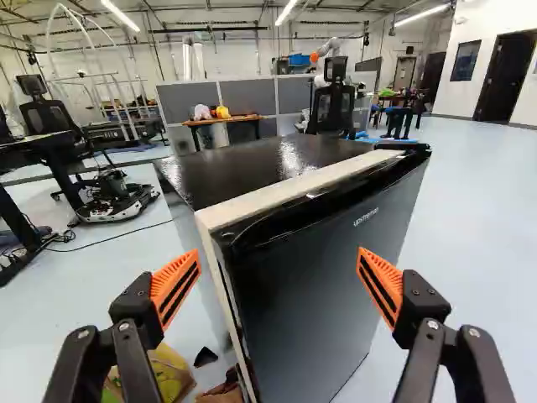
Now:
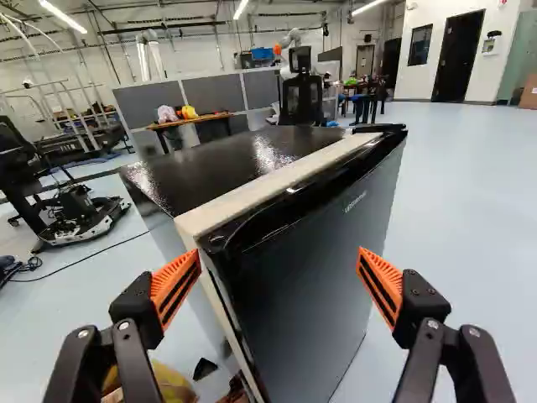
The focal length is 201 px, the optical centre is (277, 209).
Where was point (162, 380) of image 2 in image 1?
[165, 361]
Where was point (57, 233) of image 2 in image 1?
[92, 212]
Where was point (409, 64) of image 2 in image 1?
[451, 79]
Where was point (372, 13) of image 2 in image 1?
[416, 26]
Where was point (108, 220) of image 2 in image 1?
[138, 205]
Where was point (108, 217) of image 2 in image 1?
[139, 202]
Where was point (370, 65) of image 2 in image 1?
[410, 77]
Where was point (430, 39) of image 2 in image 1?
[477, 55]
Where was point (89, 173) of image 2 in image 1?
[127, 160]
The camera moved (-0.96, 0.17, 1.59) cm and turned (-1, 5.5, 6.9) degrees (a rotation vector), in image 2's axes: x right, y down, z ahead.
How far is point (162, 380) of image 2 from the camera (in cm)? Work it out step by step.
In image 1: (165, 361)
Lens distortion: small
Corrected for the turn = (165, 361) rotated by (1, -5.5, -6.9) degrees = (160, 378)
Disparity in x = 160 - 162 = -2 px, too small to triangulate
Estimated depth ≈ 59.3 cm
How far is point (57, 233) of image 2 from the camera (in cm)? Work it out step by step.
In image 1: (92, 212)
Lens distortion: too large to triangulate
Estimated depth ≈ 157.7 cm
